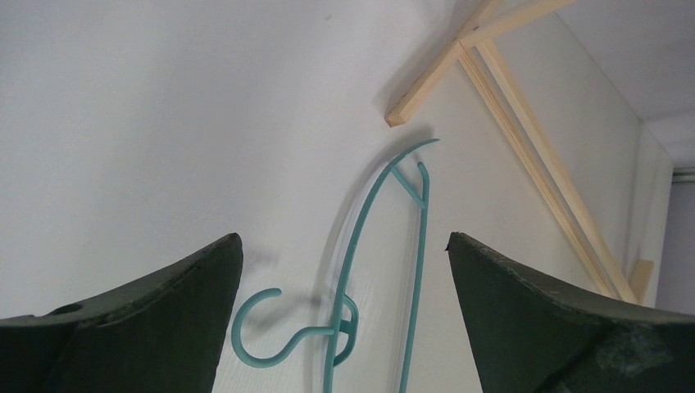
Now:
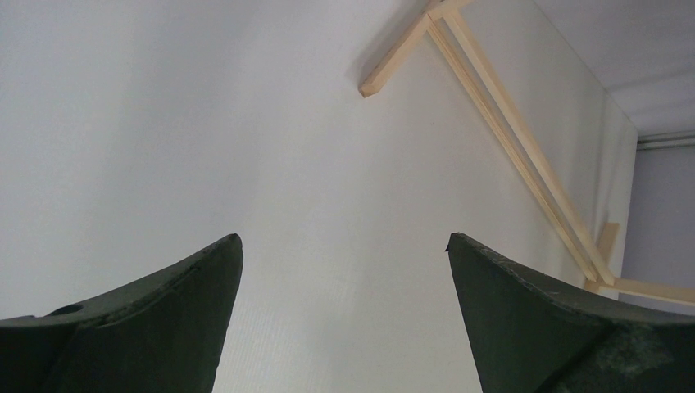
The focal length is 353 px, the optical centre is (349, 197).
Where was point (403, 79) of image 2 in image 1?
[431, 108]
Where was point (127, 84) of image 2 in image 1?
[149, 111]
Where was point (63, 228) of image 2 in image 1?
[74, 260]
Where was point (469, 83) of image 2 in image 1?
[499, 112]
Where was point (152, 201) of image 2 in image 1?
[166, 232]
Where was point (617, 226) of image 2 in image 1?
[651, 264]
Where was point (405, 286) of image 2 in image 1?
[425, 325]
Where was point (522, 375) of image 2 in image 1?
on the gripper
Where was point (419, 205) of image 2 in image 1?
[443, 239]
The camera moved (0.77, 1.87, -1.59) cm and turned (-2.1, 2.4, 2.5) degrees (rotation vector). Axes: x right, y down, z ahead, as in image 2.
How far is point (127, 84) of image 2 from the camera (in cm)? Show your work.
Match in image 1: (149, 111)
Lens distortion: small
Without the rotation = (149, 111) rotated by (2.1, -2.4, -2.5) degrees = (123, 104)
Disparity in y = 104 - 84 = 20 px
Pixels from centre = 104 - 197 = -93 px
Depth = (focal length * move down - pixels from centre * move ahead) / disparity = (353 * 1.87 - (-93) * (-1.59)) / 20 = (660.11 - 147.87) / 20 = 512.24 / 20 = 25.6 cm
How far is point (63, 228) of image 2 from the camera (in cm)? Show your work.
Match in image 1: (74, 260)
Lens distortion: small
Without the rotation = (74, 260) rotated by (2.1, -2.4, -2.5) degrees = (54, 261)
Disparity in y = 261 - 228 = 33 px
Pixels from centre = 261 - 197 = 64 px
Depth = (focal length * move down - pixels from centre * move ahead) / disparity = (353 * 1.87 - 64 * (-1.59)) / 33 = (660.11 - (-101.76)) / 33 = 761.87 / 33 = 23.1 cm
